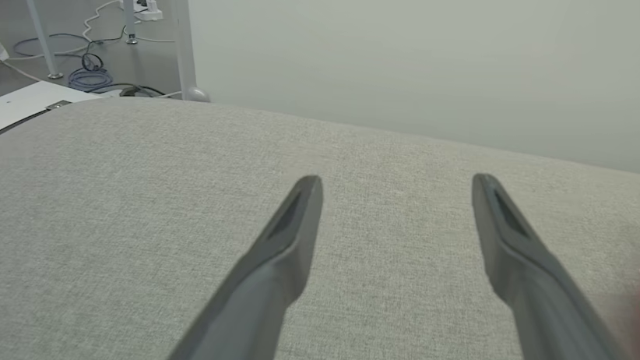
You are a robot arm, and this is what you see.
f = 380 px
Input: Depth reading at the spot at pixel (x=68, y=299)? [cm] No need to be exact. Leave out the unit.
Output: 23
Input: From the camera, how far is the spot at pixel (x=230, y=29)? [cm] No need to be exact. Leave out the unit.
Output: 64
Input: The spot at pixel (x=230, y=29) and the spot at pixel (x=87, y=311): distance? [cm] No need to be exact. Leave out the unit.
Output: 52
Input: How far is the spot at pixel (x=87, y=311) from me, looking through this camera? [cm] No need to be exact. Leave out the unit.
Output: 23
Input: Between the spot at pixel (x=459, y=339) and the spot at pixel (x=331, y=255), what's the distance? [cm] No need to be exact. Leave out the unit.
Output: 10
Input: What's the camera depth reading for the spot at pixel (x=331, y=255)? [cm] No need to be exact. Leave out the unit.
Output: 26
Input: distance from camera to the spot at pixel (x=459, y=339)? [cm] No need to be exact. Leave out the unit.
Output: 22
